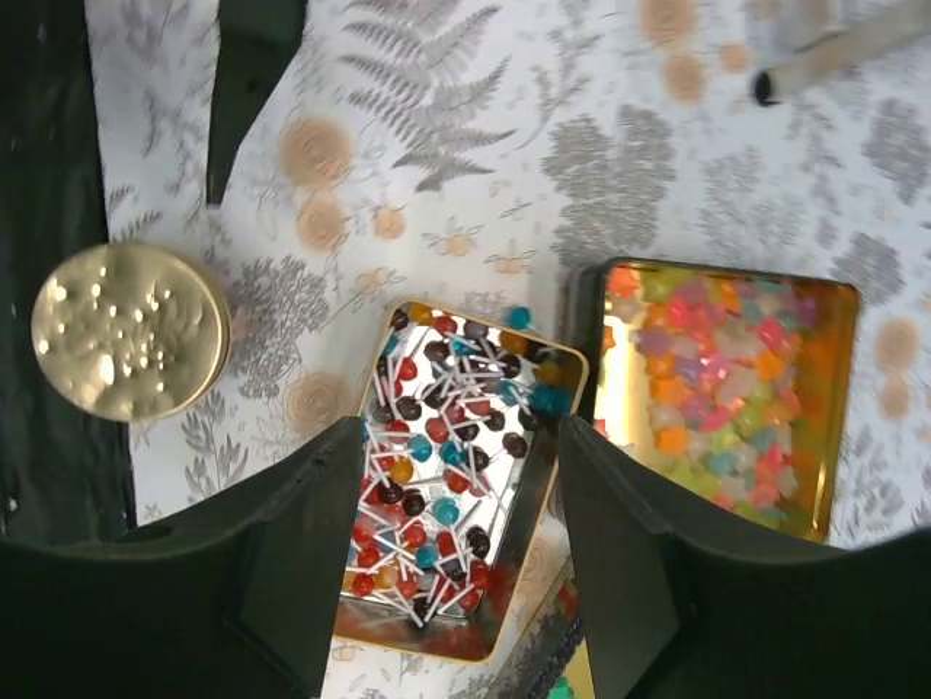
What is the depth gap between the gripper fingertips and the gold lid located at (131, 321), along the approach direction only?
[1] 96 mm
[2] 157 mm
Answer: 1
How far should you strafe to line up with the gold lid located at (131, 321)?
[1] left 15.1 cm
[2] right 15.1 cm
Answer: 1
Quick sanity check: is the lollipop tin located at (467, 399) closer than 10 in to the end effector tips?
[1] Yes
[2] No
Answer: 1
